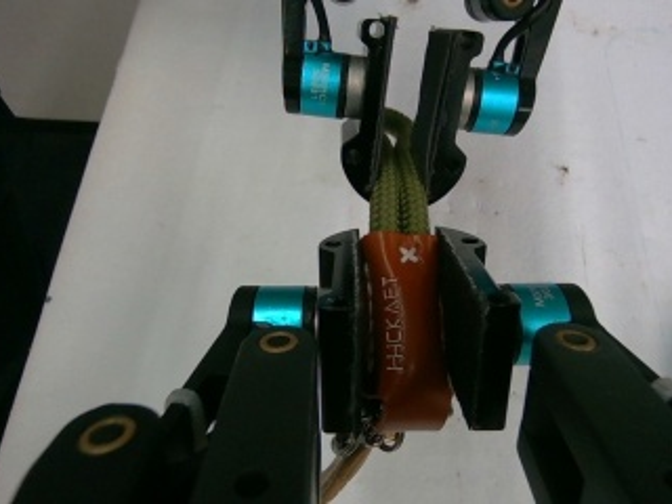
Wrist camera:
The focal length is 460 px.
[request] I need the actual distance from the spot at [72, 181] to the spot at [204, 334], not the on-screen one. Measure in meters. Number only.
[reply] 0.273
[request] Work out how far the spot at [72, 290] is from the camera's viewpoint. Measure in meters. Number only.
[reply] 0.213
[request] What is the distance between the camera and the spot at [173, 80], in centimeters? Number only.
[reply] 26.2
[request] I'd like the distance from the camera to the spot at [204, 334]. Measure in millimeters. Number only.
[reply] 210
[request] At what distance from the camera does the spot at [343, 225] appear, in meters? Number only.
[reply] 0.234
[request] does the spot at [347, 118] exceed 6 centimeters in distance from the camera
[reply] yes
